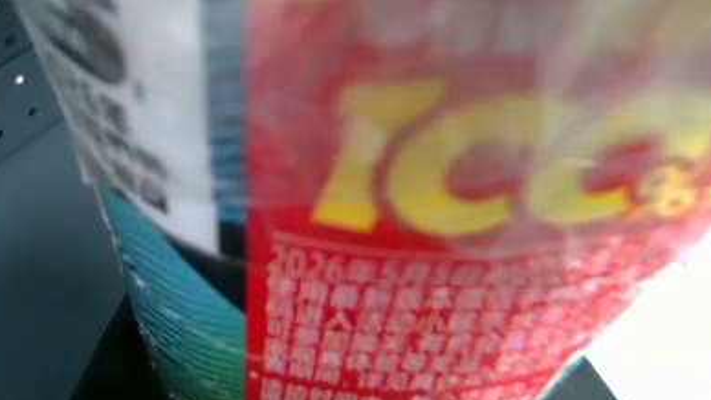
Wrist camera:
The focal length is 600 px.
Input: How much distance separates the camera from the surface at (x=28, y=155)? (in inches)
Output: 13.4 inches.
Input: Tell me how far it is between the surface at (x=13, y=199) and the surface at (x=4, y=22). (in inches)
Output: 3.8 inches.
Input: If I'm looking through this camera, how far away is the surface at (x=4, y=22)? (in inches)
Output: 11.7 inches.
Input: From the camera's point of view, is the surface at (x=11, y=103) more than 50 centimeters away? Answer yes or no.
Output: No.
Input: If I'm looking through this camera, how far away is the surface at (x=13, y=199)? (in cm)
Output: 32.2 centimeters.
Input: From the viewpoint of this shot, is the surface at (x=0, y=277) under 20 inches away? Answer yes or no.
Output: Yes.
